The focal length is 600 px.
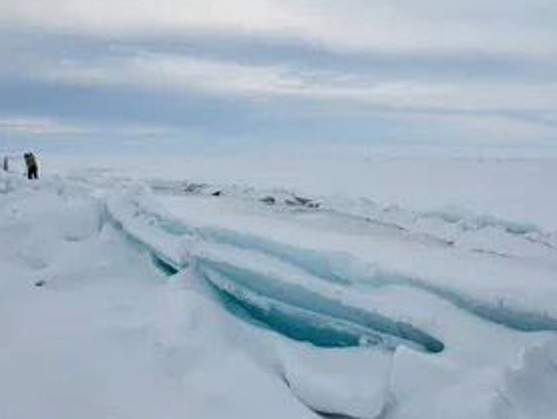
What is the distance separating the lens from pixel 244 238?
4.72 meters

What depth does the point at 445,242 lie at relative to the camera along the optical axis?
192 inches

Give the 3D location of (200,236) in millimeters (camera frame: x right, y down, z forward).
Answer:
(-649, 232, 5114)

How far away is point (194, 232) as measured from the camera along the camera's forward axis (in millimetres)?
5277

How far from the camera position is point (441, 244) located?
480 cm

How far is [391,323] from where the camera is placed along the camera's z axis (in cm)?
324

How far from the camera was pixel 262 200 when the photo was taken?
926cm

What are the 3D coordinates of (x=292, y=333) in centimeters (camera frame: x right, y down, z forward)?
(9, 79, 382)

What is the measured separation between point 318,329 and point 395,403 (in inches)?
38.6

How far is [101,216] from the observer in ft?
23.7

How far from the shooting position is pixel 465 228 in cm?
526

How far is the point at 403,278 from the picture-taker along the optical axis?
11.5 feet

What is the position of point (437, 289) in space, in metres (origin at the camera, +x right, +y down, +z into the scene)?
(0.88, 0.44, 3.28)
